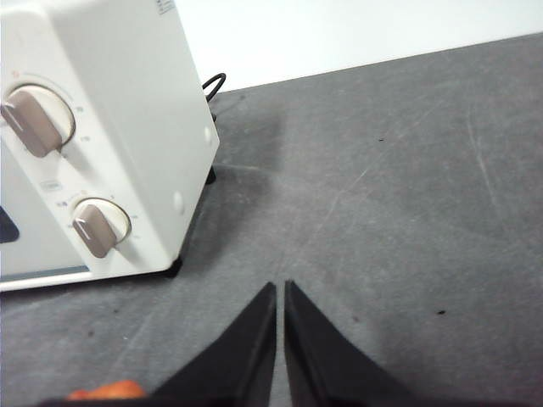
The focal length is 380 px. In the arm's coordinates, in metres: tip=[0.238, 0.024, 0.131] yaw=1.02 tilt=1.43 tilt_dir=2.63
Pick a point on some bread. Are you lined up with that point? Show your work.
Bread: at (109, 391)
Going straight down, the gripper lands: below the image
Error right in the image ≈ -0.132 m
Error up in the image ≈ 0.051 m
Image right, in the arm's axes = (cos(yaw), sin(yaw)) = (cos(1.02), sin(1.02)) = (0.523, 0.852)
Image up, in the arm's axes = (-sin(yaw), cos(yaw)) = (-0.852, 0.523)
Move = error right * image right + error up * image up = -0.132 * (0.523, 0.852) + 0.051 * (-0.852, 0.523) = (-0.112, -0.086) m
Target = tip + move = (0.238, 0.024) + (-0.112, -0.086) = (0.126, -0.062) m
Distance to move = sqrt((-0.112)^2 + (-0.086)^2) = 0.141 m
Lined up (within 0.02 m)? 0.141 >= 0.02, so no
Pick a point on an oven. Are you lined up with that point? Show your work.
Oven: at (103, 136)
Going straight down, the gripper lands: below the image
Error right in the image ≈ -0.096 m
Error up in the image ≈ 0.117 m
Image right, in the arm's axes = (cos(yaw), sin(yaw)) = (cos(1.02), sin(1.02)) = (0.523, 0.852)
Image up, in the arm's axes = (-sin(yaw), cos(yaw)) = (-0.852, 0.523)
Move = error right * image right + error up * image up = -0.096 * (0.523, 0.852) + 0.117 * (-0.852, 0.523) = (-0.150, -0.021) m
Target = tip + move = (0.238, 0.024) + (-0.150, -0.021) = (0.088, 0.003) m
Distance to move = sqrt((-0.150)^2 + (-0.021)^2) = 0.151 m
Lined up (within 0.02 m)? 0.151 >= 0.02, so no
